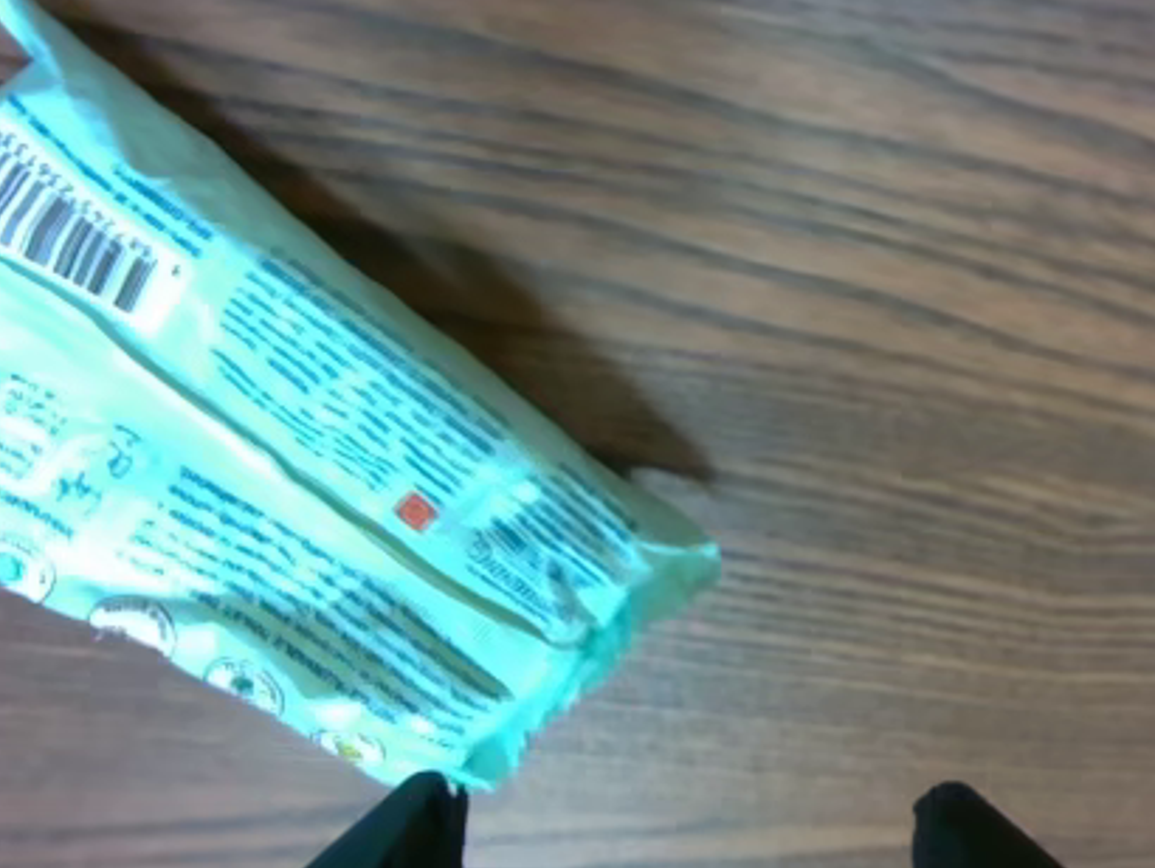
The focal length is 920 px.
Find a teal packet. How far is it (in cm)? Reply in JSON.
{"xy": [153, 421], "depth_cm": 12.6}
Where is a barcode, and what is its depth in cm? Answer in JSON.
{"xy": [18, 204], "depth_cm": 11.0}
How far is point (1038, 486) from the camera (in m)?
0.174
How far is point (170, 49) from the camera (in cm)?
12.5
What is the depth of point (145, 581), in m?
0.134
